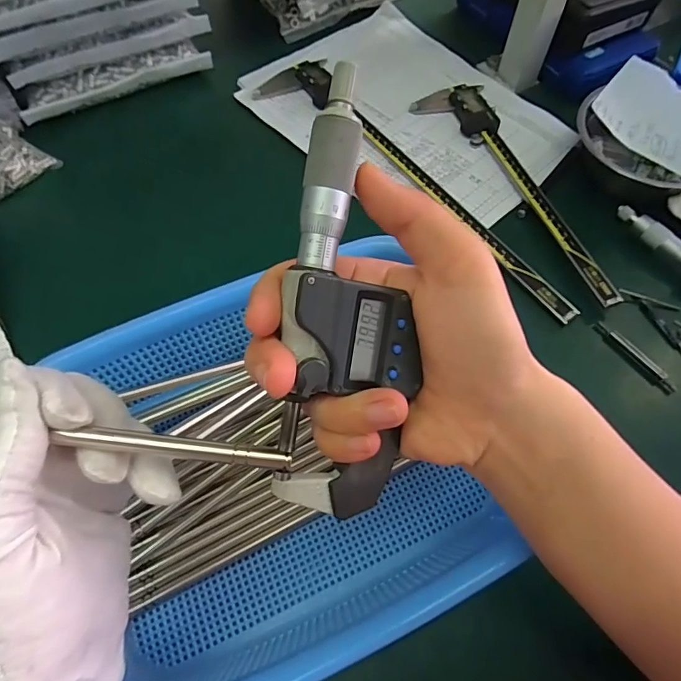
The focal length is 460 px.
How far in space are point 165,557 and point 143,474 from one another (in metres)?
0.138

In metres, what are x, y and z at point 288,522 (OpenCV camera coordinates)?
(-0.033, 0.116, 0.295)

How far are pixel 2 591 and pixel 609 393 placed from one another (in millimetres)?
368

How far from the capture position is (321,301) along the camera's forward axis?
15.7cm

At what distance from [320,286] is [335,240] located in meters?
0.021

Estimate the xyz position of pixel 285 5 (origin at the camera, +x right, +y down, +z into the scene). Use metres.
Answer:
(-0.061, -0.369, 0.512)

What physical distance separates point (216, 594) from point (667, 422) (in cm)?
32.5

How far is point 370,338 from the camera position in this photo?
0.562 ft

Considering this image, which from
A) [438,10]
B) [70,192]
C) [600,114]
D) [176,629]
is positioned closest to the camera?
[176,629]

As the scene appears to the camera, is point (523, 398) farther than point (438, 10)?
No

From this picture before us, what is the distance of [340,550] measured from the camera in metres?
0.287

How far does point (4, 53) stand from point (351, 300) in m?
0.454

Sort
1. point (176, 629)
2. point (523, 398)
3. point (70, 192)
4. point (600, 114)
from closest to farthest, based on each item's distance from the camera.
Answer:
point (523, 398), point (176, 629), point (600, 114), point (70, 192)

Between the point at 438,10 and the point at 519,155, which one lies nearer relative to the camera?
the point at 519,155

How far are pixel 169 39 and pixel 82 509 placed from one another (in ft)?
1.557

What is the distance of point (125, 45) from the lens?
17.84 inches

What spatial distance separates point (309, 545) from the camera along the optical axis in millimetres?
289

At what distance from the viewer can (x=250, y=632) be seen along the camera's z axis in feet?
0.876

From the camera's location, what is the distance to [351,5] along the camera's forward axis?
1.724 feet

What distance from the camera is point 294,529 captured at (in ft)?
0.964

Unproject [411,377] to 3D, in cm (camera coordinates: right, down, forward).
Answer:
(2.7, 1.4, 17.8)

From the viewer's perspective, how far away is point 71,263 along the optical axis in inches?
17.26
